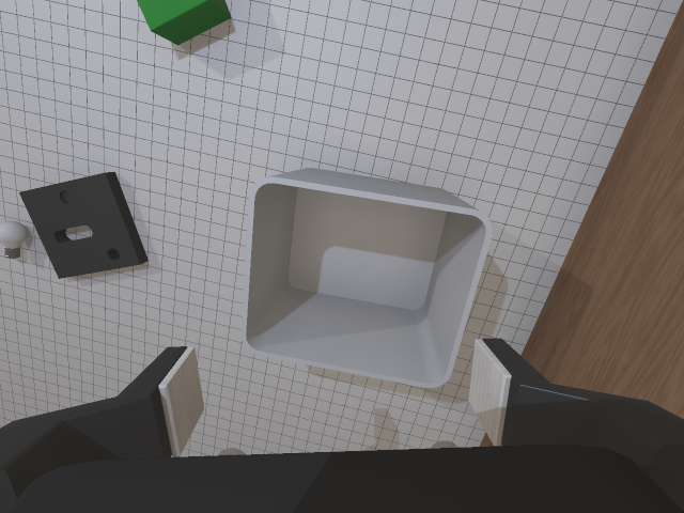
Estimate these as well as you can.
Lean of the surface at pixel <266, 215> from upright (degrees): 0°
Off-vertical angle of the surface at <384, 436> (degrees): 90°
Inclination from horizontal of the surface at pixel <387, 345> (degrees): 90°
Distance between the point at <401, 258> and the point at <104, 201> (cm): 28 centimeters
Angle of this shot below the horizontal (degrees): 72°
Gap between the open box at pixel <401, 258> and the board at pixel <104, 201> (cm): 14 centimeters
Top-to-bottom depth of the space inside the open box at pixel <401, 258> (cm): 11 centimeters
